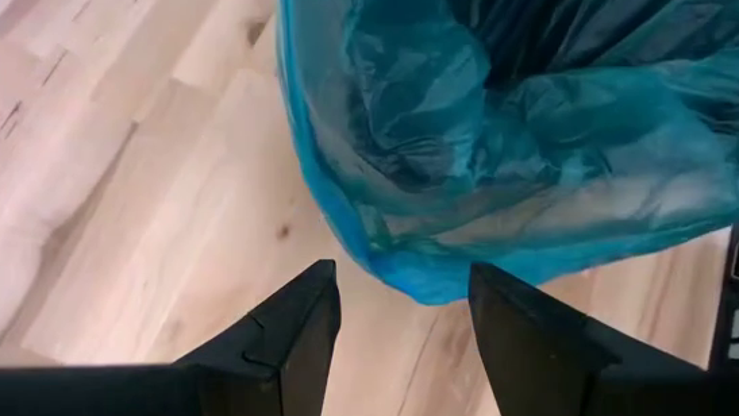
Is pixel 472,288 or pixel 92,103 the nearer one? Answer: pixel 472,288
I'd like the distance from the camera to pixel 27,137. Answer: around 31.8 cm
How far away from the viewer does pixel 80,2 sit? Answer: around 34.6 cm
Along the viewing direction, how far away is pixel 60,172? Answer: around 31.8 cm
